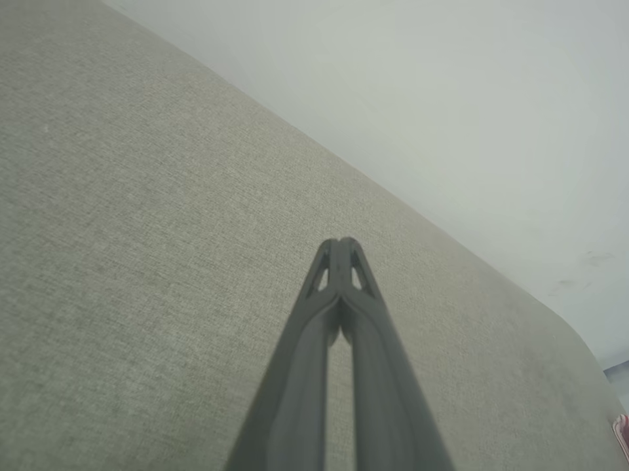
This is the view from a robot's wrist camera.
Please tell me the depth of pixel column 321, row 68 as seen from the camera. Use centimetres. Approx. 55.5cm.
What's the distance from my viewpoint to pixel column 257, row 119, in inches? Approx. 15.7in.
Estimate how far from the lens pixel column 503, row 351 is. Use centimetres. Approx. 35.4cm.
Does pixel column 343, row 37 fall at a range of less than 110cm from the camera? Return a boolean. True
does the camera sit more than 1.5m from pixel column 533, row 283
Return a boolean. False
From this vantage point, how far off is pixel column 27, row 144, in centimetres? Approx. 20.7cm.
